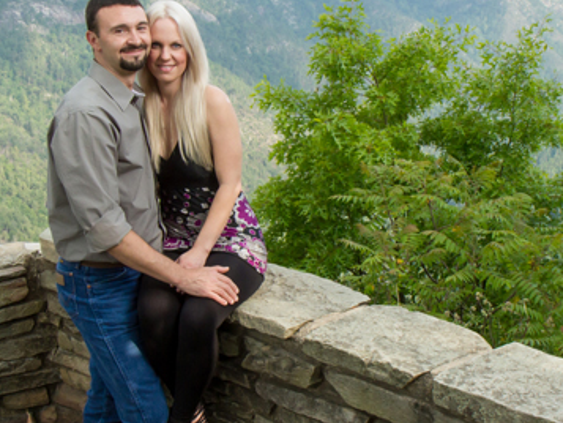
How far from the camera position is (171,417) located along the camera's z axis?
2538mm

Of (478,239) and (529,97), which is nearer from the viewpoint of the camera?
(478,239)

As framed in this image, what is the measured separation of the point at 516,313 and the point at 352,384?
1.37m

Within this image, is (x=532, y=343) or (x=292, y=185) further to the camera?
(x=292, y=185)

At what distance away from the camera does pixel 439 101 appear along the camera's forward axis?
12922 mm

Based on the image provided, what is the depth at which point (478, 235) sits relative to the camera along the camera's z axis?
12.2ft

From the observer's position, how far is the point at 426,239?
151 inches

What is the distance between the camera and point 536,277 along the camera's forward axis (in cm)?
343

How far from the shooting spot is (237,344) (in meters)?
2.71

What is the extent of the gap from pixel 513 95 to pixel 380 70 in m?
2.45

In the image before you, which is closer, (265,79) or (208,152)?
(208,152)

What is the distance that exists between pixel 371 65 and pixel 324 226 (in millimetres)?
2993

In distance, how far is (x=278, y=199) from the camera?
40.9 ft

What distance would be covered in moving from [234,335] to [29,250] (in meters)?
1.36

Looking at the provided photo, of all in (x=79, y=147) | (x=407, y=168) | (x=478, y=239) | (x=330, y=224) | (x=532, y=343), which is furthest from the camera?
(x=330, y=224)

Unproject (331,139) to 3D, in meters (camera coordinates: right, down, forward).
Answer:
(0.81, -1.14, 11.29)

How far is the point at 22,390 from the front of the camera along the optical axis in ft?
11.7

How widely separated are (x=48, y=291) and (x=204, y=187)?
1.32 m

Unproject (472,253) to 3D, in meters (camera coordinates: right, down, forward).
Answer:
(0.97, 0.21, 3.57)

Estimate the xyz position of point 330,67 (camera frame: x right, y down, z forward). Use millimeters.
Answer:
(852, -2512, 12368)

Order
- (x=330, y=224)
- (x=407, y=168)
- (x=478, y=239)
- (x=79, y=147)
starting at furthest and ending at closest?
(x=330, y=224)
(x=407, y=168)
(x=478, y=239)
(x=79, y=147)

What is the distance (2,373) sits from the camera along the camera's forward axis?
348 cm

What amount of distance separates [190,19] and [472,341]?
1.50 m
